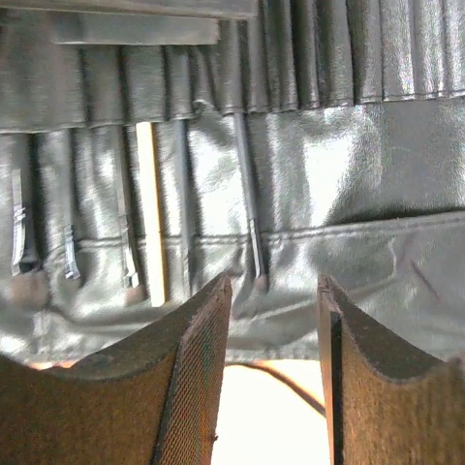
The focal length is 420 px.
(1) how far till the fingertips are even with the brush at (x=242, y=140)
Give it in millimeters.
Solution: 94 mm
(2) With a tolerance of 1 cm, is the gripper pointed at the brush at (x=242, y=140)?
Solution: No
